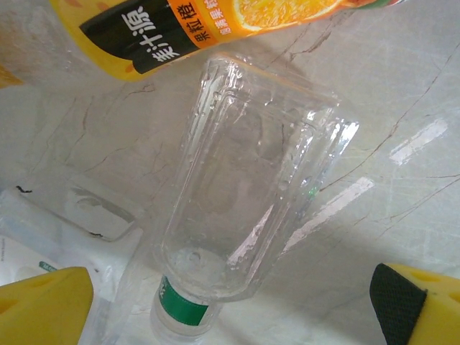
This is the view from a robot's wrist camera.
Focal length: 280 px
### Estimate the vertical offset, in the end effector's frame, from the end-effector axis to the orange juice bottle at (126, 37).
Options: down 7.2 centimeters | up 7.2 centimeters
up 7.2 centimeters

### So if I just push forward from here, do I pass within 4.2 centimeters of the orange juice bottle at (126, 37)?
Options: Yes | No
No

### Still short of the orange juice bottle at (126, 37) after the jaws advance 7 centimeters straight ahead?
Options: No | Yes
No

